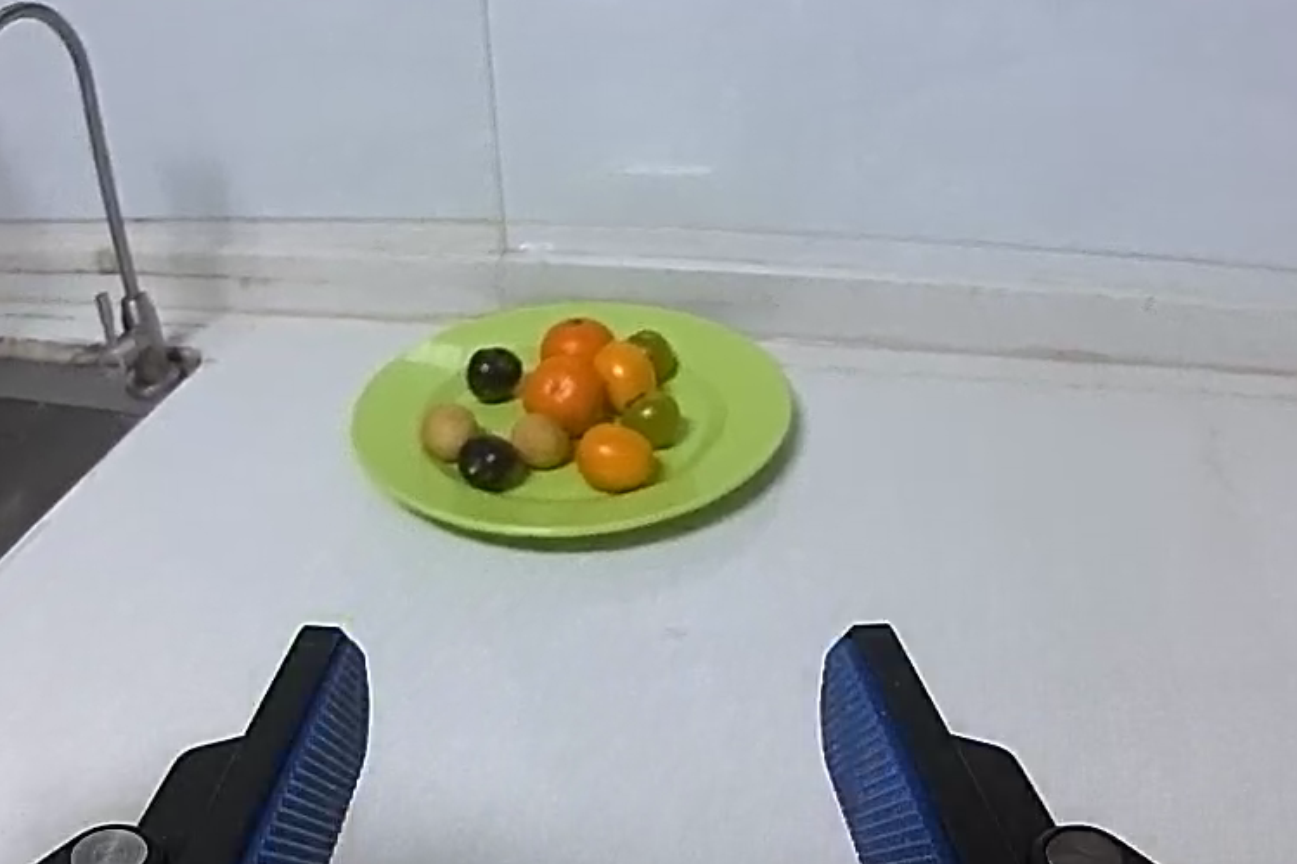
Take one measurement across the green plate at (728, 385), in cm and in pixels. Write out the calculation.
Real span ≈ 22.0 cm
Edge pixels: (350, 422), (790, 422)
Apparent span = 790 - 350 = 440 px
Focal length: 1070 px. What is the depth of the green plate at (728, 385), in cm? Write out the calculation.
Distance = focal length · real span / apparent span = 1070 · 22.0 / 440 = 53.5 cm
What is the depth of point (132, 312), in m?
0.627
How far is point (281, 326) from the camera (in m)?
0.689
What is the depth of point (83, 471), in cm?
55.6
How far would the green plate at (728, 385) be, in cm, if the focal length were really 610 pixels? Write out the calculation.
Distance = focal length · real span / apparent span = 610 · 22.0 / 440 = 30.5 cm
